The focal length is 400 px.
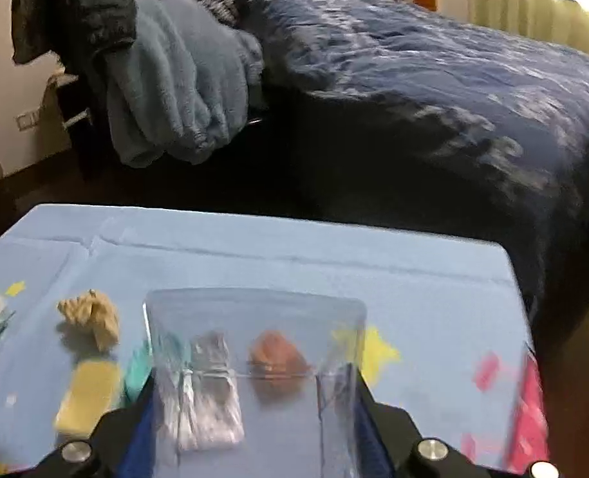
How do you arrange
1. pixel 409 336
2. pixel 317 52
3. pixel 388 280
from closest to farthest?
pixel 409 336, pixel 388 280, pixel 317 52

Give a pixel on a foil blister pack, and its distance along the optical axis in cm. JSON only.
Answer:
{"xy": [211, 412], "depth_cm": 8.6}

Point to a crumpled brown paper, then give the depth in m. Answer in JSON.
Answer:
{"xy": [90, 319], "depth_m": 0.244}

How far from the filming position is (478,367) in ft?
0.766

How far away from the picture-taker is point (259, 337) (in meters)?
0.098

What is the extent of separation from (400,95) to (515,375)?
1.609 feet

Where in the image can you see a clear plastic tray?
[255, 463]

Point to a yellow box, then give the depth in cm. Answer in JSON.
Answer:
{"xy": [87, 404], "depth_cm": 19.8}

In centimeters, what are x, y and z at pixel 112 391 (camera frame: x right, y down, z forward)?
(-10.8, 9.0, 20.5)

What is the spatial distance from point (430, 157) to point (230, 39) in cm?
48.8

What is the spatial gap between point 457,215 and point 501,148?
12.3 centimetres

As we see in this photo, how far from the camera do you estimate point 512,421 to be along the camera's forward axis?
19.7cm

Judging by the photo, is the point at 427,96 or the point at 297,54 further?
the point at 297,54

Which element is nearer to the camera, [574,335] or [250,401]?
[250,401]

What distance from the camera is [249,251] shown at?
347 millimetres

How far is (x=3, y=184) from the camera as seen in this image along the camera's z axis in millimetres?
1672

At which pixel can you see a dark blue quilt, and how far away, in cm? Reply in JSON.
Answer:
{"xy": [447, 71], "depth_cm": 65.1}

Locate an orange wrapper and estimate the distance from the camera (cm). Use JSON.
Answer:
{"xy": [277, 360], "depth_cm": 9.6}

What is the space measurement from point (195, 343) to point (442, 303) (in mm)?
236

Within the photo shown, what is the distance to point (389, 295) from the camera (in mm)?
294

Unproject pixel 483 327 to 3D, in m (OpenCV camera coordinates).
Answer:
(0.140, 0.061, 0.262)

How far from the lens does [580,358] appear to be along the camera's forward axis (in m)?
0.766

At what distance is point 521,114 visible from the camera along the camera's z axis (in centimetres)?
48.7
